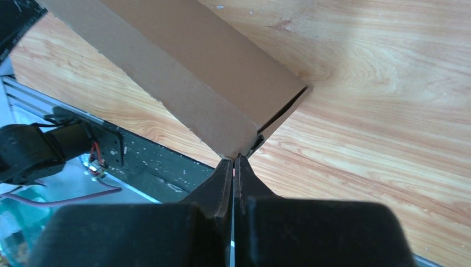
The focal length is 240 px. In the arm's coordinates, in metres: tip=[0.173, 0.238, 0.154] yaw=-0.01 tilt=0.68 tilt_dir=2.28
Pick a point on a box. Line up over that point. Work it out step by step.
Box: at (220, 83)
Where the gripper would land: (289, 105)
Gap right in the image ≈ -0.018 m
Gap up in the image ≈ 0.042 m
Image right, in the arm's axes = (cos(yaw), sin(yaw)) = (cos(-0.01), sin(-0.01)) = (1.000, -0.010)
Image up, in the arm's axes = (-sin(yaw), cos(yaw)) = (0.010, 1.000)
Move = gap right × image right + gap up × image up = -0.018 × (1.000, -0.010) + 0.042 × (0.010, 1.000) = (-0.018, 0.042) m
Target = tip + move = (0.173, 0.238) + (-0.018, 0.042) = (0.155, 0.280) m
Distance to move = √((-0.018)² + 0.042²) = 0.046 m
Lined up before moving (within 0.02 m)? 0.046 ≥ 0.02, so no
